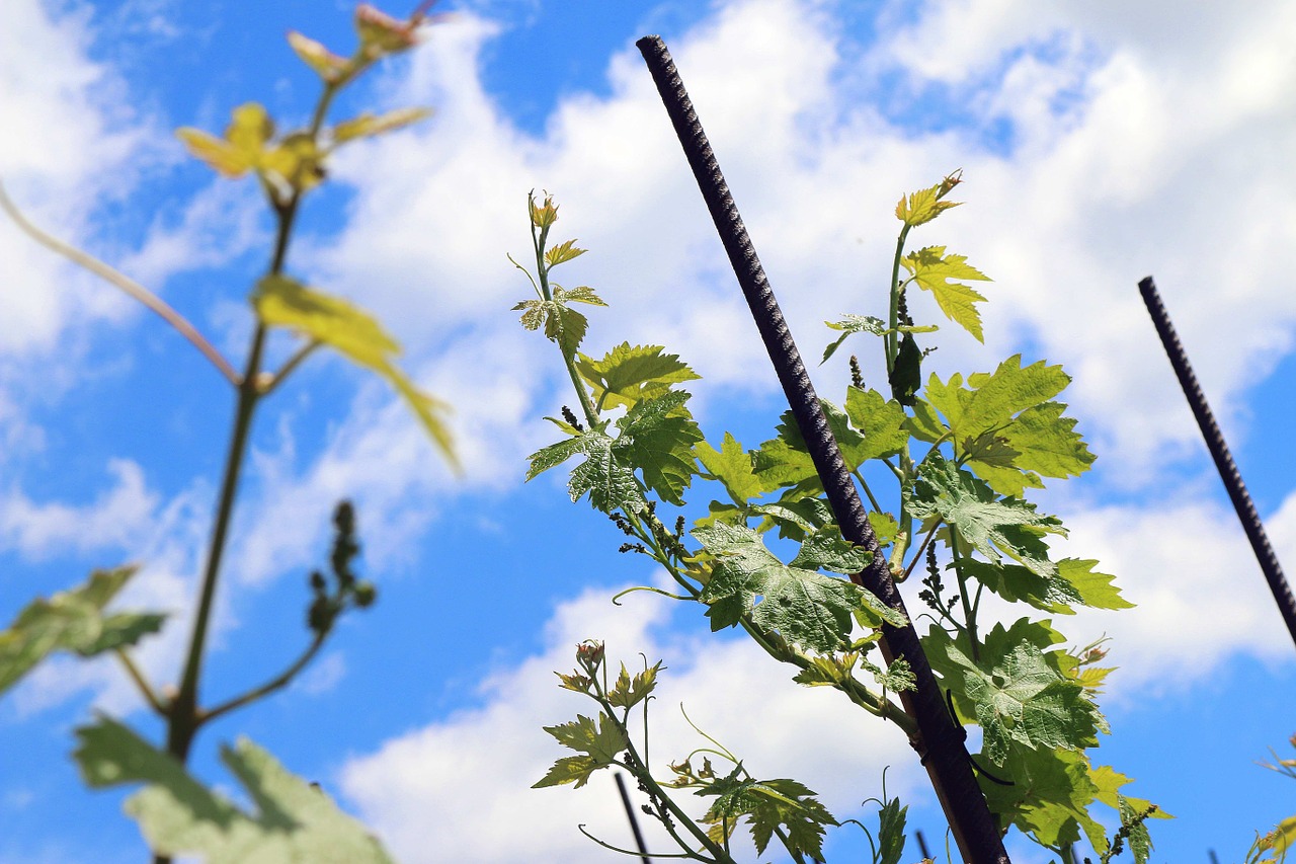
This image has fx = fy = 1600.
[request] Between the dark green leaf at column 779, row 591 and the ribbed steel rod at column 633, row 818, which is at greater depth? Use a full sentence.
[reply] As for the dark green leaf at column 779, row 591 and the ribbed steel rod at column 633, row 818, the farther away is the ribbed steel rod.
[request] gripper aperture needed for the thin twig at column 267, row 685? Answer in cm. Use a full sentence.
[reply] The physical width of the thin twig at column 267, row 685 comes out to 0.3 centimeters.
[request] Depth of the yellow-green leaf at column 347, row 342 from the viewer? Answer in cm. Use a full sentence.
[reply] Along the camera's viewing axis, the yellow-green leaf at column 347, row 342 is 39.4 centimeters out.
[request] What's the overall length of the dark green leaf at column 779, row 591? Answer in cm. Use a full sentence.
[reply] Physically, the dark green leaf at column 779, row 591 is about 11.4 centimeters in length.
